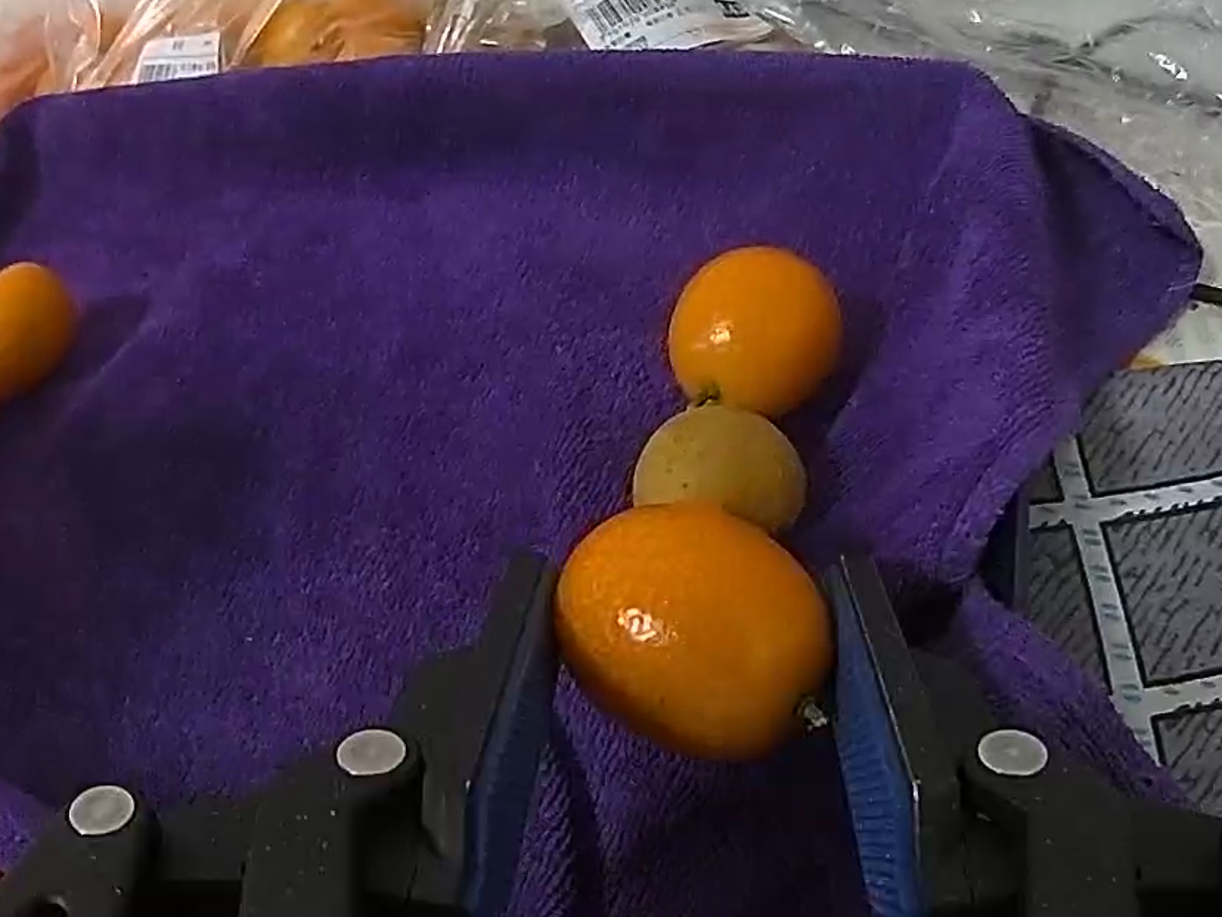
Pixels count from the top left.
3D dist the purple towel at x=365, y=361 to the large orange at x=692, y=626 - 12.5cm.
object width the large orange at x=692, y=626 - 3.4cm.
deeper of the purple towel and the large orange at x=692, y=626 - The purple towel.
